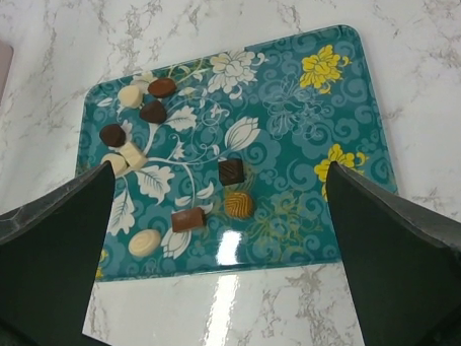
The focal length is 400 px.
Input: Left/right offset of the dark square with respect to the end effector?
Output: 11 mm to the right.
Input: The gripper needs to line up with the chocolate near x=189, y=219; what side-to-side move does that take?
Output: 33 mm to the left.
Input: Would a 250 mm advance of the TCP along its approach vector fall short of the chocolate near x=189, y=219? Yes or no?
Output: No.
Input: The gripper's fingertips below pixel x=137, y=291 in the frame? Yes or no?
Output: No.
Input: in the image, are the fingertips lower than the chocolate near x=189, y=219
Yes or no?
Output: No.
